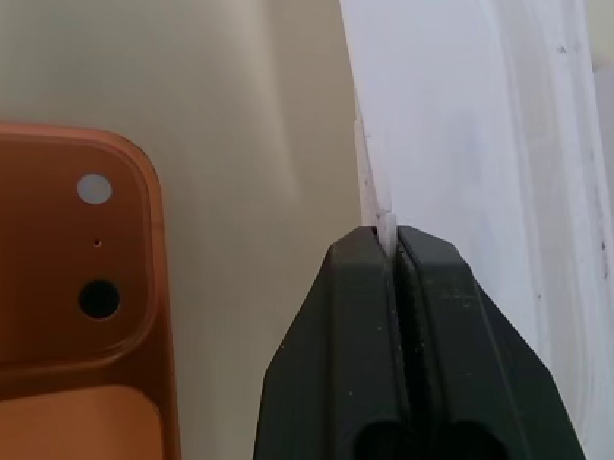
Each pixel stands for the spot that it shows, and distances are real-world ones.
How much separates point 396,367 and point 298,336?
0.013 metres

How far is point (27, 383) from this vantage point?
4.26 inches

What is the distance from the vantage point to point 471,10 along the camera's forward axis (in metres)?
0.150

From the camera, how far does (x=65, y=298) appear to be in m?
0.111

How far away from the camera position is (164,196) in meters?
0.133

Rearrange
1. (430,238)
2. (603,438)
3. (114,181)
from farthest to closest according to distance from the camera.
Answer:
(603,438), (114,181), (430,238)

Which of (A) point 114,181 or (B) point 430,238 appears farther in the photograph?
(A) point 114,181

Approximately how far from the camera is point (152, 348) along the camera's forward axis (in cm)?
11.9

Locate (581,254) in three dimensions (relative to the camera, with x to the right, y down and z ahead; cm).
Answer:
(7.5, 0.7, 15.5)

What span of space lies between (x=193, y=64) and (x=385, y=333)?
0.332 feet

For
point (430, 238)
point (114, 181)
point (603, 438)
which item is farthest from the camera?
point (603, 438)

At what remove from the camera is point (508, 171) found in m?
0.149

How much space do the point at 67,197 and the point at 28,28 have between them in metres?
0.042

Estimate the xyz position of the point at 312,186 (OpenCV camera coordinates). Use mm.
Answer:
(1, -12, 152)

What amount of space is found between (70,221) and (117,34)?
0.050m

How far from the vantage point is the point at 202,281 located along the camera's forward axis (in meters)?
0.132

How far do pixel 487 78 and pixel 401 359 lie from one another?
0.354 ft

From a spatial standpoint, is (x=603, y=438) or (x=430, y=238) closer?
(x=430, y=238)

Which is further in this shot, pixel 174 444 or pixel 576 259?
pixel 576 259

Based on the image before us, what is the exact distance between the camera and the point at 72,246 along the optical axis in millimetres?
113

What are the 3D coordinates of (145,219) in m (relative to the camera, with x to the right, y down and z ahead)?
(-0.033, -0.002, 0.121)

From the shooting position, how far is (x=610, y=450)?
153 mm
